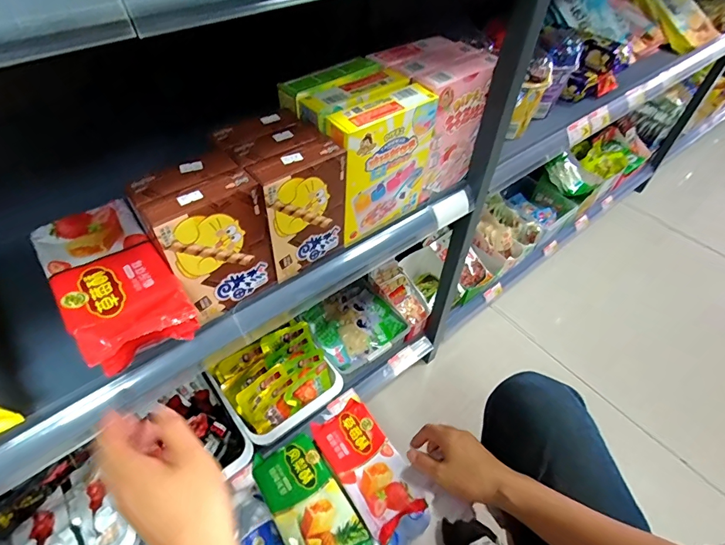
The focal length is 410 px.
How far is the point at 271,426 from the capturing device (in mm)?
785

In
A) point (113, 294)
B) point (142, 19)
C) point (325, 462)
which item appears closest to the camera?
point (142, 19)

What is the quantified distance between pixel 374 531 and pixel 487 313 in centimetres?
73.3

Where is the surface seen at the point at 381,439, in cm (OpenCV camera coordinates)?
(3.0, 26.0, 63.9)

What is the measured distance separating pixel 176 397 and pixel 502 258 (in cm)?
83.7

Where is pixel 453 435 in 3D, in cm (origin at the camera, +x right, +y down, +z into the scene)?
(11.4, 20.4, 51.4)

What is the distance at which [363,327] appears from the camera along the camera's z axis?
0.937 m

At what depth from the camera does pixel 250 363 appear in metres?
0.843

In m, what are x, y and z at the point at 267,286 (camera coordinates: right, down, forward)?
(-0.118, 0.018, 0.511)

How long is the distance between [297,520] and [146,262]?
400mm

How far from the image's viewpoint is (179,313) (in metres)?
0.401

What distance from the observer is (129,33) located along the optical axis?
9.64 inches

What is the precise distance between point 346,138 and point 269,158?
8.4 cm

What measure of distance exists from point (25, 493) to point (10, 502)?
0.84 inches

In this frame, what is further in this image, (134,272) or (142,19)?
(134,272)

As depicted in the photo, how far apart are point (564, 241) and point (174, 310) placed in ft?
3.921

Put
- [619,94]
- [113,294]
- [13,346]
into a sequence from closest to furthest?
[113,294]
[13,346]
[619,94]

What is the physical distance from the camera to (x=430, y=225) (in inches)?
25.25

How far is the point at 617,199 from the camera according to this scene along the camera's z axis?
4.737 feet

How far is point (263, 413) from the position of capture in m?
0.755

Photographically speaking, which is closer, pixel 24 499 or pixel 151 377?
pixel 151 377

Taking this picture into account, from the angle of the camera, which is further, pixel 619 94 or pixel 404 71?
pixel 619 94

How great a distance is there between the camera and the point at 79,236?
0.431 meters
